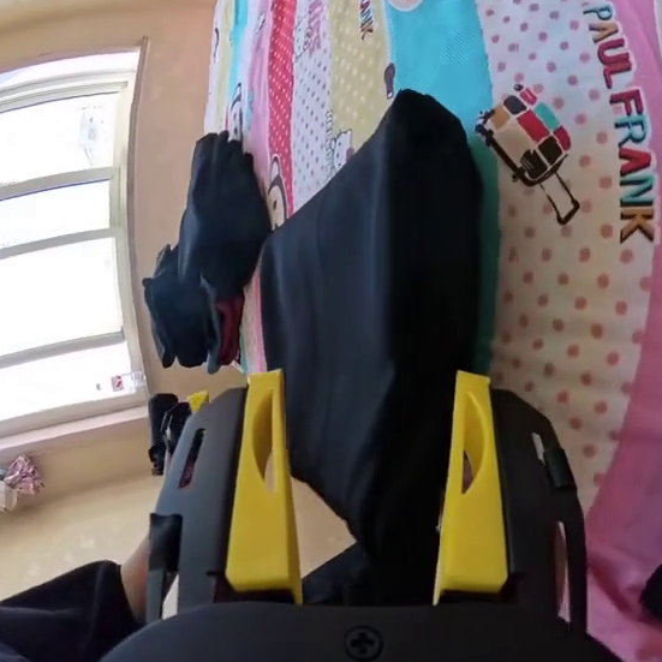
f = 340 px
Measure the straight-line distance from the surface at x=505, y=216 to the surface at x=519, y=541. Roughly is fine. 22 centimeters.
whether the surface at x=519, y=541 is farther from the viewer than the surface at x=505, y=216 No.
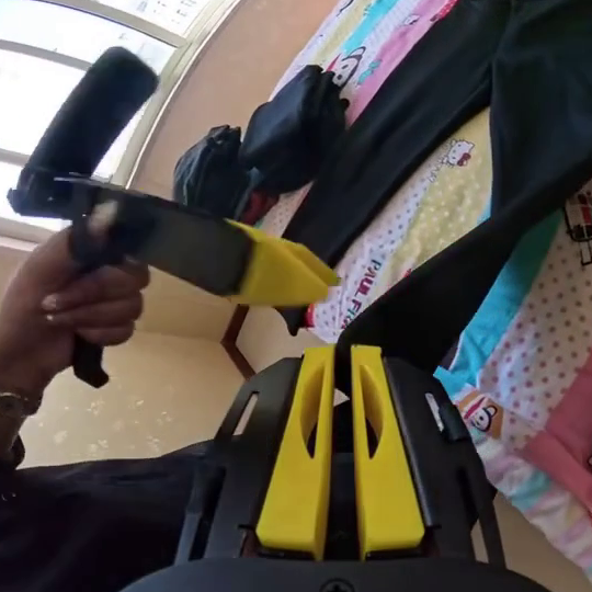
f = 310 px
Measure the straight-line distance from the surface at x=503, y=311 to the surface at x=370, y=276. Roughly is fine. 24 centimeters.
whether the surface at x=585, y=406 is farther from the viewer than the surface at x=123, y=140 No.
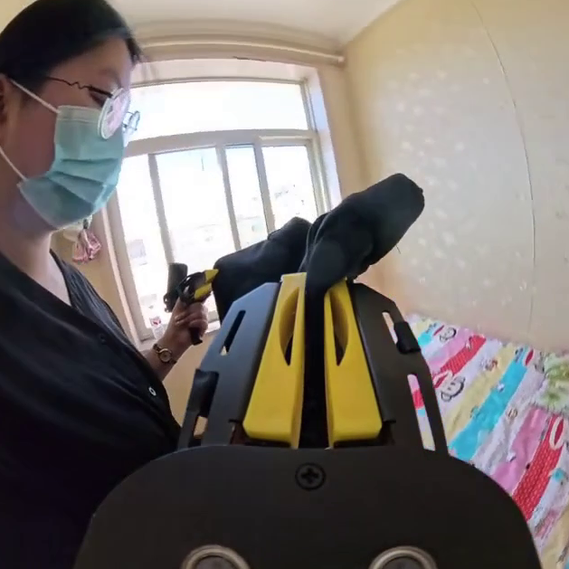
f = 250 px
Measure the straight-line distance from the surface at x=386, y=457 to the surface at x=336, y=99. Roughly is fine. 256 centimeters.
whether the surface at x=386, y=457 is farther from the viewer than the surface at x=188, y=170 No.
